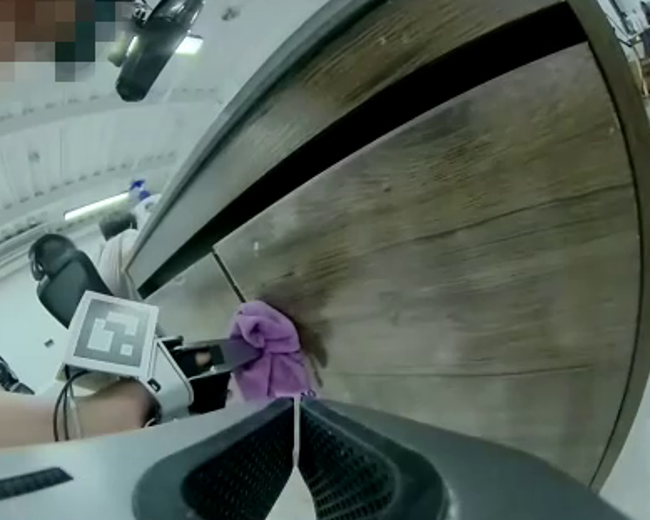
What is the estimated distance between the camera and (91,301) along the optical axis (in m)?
0.151

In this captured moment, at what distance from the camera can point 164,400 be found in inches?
6.00

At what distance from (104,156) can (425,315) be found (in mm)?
4312

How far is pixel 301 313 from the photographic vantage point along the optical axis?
10.42 inches

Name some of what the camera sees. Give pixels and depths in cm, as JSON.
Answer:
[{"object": "cabinet", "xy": [477, 231], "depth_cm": 15.4}]

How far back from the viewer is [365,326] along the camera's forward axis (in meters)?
0.231

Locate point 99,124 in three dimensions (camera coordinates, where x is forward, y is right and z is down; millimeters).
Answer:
(2114, -2592, -1663)

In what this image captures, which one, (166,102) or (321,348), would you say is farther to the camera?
(166,102)

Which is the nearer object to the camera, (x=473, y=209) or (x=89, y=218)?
(x=473, y=209)

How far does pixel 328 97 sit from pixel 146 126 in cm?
396.4

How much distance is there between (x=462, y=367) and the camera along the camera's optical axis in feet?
0.651

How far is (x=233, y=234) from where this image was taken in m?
0.262

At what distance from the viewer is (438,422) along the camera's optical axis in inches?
9.32

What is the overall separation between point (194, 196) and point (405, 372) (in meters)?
0.291

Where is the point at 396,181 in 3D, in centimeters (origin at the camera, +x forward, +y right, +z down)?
(16.5, 4.8, -5.2)

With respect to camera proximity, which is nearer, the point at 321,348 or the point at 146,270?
the point at 321,348

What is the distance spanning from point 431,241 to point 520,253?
2.32 inches

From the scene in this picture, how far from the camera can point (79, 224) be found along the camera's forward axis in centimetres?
327.2
